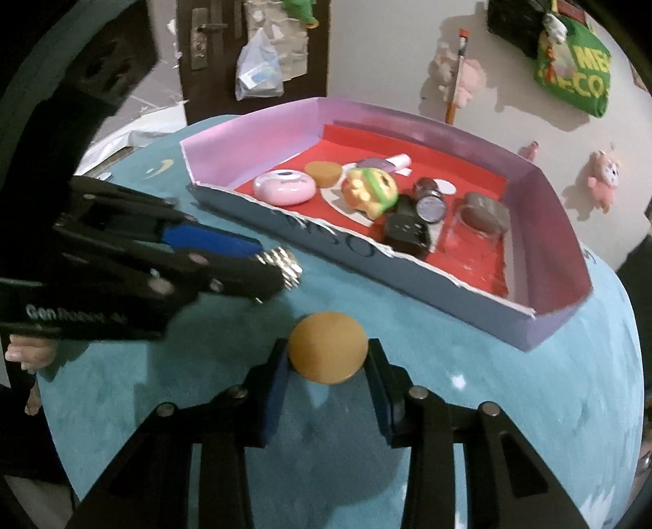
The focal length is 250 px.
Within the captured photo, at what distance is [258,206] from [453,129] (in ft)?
0.82

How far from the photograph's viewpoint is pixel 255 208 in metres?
0.16

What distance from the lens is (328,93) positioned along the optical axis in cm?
109.5

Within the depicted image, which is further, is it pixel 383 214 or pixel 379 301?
pixel 383 214

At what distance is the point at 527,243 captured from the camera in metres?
0.19

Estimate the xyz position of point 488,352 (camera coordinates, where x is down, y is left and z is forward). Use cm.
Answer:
(4.4, -10.2, 12.9)

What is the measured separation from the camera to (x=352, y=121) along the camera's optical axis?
291mm

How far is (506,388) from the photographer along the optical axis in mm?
113

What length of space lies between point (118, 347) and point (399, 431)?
17.9cm

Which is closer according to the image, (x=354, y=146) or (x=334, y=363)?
(x=334, y=363)

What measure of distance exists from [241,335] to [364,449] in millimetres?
90

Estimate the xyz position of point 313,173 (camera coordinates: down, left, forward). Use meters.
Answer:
(-0.105, 0.013, 0.225)

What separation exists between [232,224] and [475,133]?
1.11 metres

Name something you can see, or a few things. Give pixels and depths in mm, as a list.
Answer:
- smooth orange ball [328,347]: 113 mm

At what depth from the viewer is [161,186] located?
253mm

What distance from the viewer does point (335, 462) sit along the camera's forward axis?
0.09 meters

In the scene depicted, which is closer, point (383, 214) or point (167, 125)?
point (383, 214)

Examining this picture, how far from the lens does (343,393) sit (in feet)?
0.38
